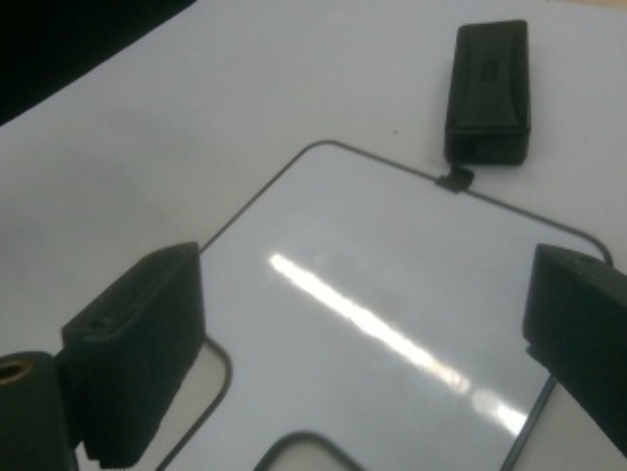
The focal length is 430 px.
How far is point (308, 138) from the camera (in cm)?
32.8
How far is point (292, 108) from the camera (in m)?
0.356
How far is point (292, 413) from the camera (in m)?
0.201
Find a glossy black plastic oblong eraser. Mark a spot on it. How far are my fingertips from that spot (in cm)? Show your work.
Where the fingertips would meet: at (358, 260), depth ≈ 11.2 cm
Glossy black plastic oblong eraser: at (488, 108), depth ≈ 26.4 cm
Ahead = object depth - fingertip depth = 26.4 - 11.2 = 15.2 cm
Right of the fingertips ≈ 9.3 cm
Down from the fingertips ≈ -8.5 cm
Distance = √(ahead² + right² + down²) = √(15.2² + 9.3² + (-8.5)²) = 19.7 cm
